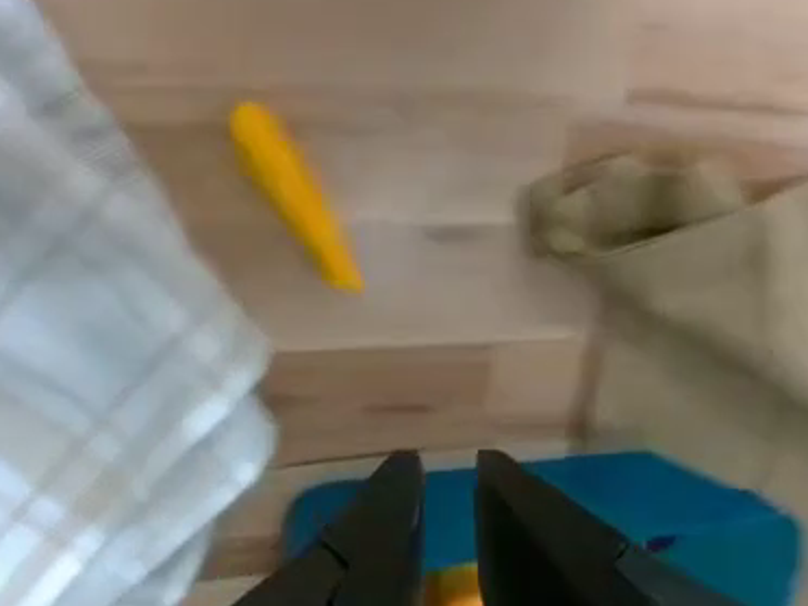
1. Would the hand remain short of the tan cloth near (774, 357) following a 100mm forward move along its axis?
yes
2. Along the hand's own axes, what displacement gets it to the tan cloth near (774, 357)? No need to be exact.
right by 0.15m, down by 0.04m, forward by 0.18m
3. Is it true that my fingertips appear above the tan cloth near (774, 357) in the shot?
no
